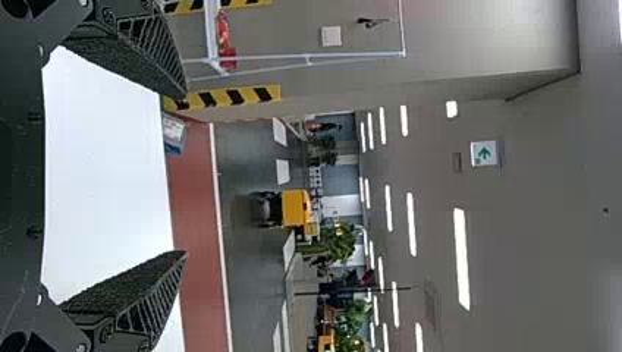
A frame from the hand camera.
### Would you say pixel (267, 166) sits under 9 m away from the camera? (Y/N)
Y

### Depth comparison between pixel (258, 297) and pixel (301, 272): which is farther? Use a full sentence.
Of pixel (258, 297) and pixel (301, 272), the more distant from the viewpoint is pixel (301, 272).

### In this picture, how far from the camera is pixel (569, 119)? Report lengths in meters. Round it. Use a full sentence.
Relative to the camera, pixel (569, 119) sits at a depth of 2.1 m.

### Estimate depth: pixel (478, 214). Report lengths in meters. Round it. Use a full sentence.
Relative to the camera, pixel (478, 214) sits at a depth of 3.5 m.

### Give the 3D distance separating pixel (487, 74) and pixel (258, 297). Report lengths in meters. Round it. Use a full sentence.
The Euclidean distance from pixel (487, 74) to pixel (258, 297) measures 3.8 m.

